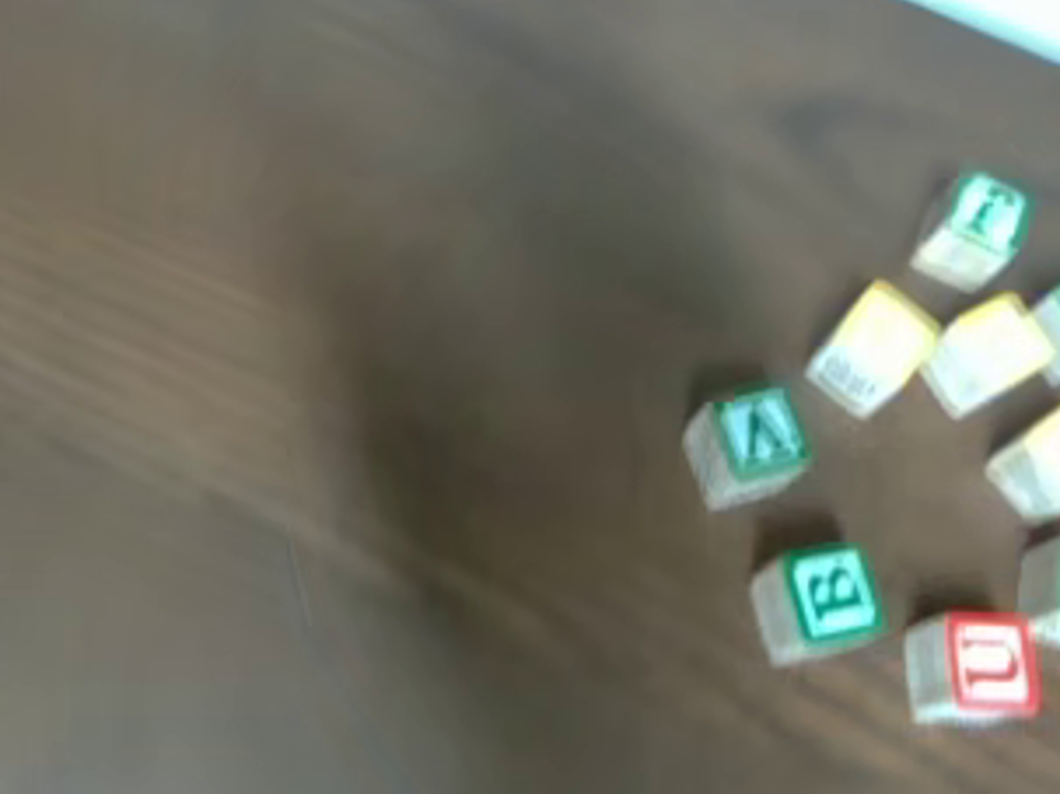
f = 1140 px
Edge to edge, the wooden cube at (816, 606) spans 39 mm.
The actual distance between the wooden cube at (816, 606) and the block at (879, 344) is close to 103 mm.
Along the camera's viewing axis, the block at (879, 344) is 414 mm out.
